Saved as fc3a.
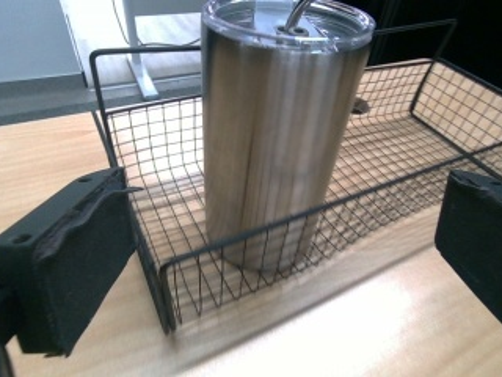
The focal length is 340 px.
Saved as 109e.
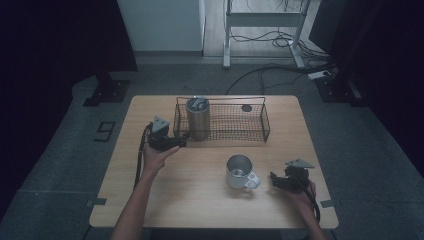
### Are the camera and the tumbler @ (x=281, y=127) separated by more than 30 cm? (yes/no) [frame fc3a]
no

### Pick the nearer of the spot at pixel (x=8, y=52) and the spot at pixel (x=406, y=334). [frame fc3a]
the spot at pixel (x=406, y=334)

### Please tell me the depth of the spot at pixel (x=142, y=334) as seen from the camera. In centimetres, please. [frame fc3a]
21.5 cm

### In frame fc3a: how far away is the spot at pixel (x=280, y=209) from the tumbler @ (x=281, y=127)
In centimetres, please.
5.6 cm

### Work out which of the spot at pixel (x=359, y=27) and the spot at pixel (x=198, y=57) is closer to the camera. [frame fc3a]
the spot at pixel (x=359, y=27)

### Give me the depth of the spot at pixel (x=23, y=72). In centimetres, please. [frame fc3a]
150.2 cm

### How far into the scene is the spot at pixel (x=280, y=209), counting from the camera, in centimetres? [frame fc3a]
20.2 cm

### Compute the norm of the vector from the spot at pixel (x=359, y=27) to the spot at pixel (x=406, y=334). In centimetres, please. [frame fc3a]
19.5 cm

